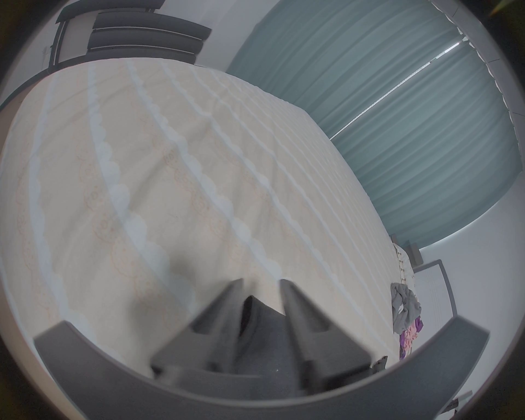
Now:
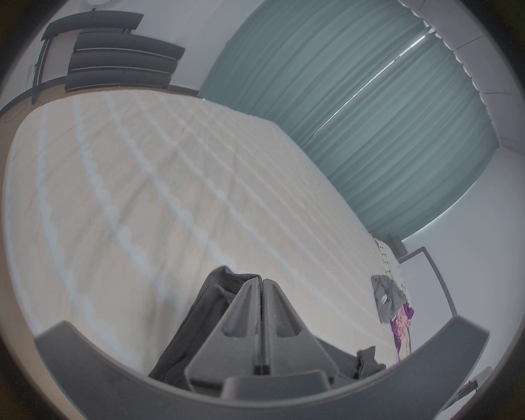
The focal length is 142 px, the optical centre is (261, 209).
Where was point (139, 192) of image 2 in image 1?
[161, 167]
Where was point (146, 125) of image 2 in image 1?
[174, 91]
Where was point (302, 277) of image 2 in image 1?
[340, 285]
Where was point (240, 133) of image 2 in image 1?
[275, 115]
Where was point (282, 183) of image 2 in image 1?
[320, 175]
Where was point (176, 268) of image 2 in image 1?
[210, 277]
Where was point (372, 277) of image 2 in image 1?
[392, 285]
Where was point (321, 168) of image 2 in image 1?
[347, 162]
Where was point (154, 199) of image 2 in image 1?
[182, 178]
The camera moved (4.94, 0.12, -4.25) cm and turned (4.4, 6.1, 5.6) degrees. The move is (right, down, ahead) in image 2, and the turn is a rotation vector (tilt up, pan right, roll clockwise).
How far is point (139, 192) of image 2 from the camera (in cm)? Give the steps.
Match in image 1: (161, 167)
Lens distortion: too large to triangulate
Depth by eye: about 14.7 cm
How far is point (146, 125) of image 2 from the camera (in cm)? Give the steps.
Match in image 1: (174, 91)
Lens distortion: too large to triangulate
Depth by eye: about 21.2 cm
